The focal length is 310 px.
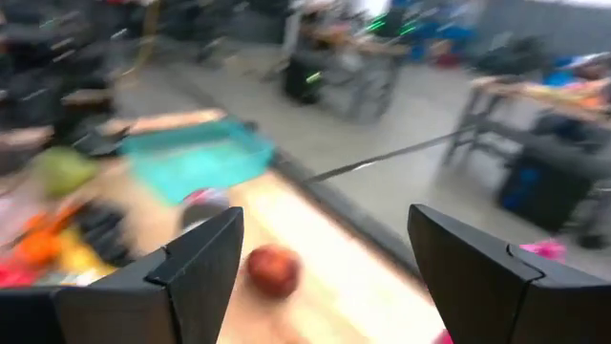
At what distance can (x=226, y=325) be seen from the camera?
0.391 m

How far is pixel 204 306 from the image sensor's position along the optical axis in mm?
74

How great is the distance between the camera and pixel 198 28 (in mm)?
4488

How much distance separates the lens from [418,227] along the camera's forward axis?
0.326ft

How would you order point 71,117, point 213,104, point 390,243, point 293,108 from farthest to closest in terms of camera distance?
point 293,108 > point 213,104 > point 390,243 > point 71,117

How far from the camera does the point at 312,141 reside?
115.56 inches

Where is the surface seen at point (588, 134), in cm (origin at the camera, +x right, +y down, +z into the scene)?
(207.0, -25.9, 224.0)

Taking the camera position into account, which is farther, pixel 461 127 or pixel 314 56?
pixel 314 56

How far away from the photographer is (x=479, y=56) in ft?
17.081

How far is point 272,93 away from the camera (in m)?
3.980

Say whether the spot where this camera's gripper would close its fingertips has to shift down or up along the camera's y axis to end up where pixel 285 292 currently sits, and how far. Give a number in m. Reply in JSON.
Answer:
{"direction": "down", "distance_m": 0.145}

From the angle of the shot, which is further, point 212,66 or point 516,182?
point 212,66

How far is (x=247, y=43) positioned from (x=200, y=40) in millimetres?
838

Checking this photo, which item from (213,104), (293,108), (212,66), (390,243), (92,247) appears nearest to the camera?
(92,247)

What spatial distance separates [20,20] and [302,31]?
3.661 metres

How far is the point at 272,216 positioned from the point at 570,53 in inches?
216.63

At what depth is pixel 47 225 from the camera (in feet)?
1.403

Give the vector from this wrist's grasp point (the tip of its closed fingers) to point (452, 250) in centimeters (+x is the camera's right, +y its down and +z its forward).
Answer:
(2.8, 0.3, -2.9)

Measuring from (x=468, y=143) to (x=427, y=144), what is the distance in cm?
45.8

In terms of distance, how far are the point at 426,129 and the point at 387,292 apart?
3.572 meters

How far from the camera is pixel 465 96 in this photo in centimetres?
517.6

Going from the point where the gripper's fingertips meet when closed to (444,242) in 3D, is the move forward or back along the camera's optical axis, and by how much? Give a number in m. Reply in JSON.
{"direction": "back", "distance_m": 0.025}

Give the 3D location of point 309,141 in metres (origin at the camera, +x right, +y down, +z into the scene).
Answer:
(0.055, -0.263, 2.927)

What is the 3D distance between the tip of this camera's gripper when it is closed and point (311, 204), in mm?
535

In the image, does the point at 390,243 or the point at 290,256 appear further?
the point at 390,243

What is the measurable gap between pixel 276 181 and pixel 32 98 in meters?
0.432

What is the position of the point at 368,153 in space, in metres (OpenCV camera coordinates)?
(0.604, -0.155, 2.900)
